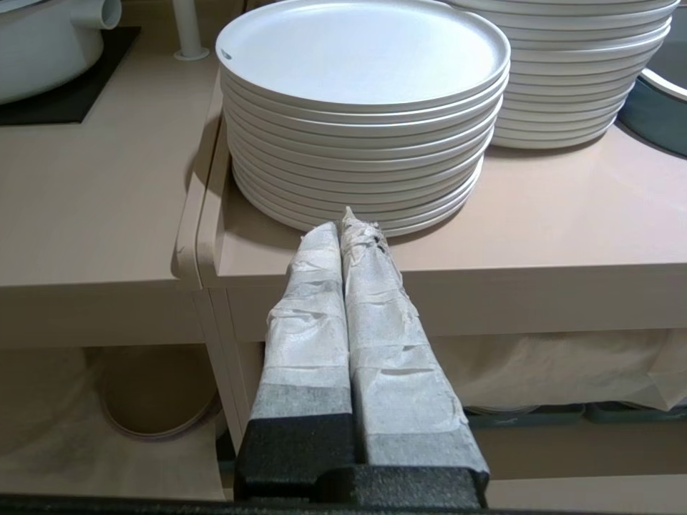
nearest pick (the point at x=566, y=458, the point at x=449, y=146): point at x=449, y=146
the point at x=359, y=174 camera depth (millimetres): 332
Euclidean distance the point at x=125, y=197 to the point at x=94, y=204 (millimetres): 28
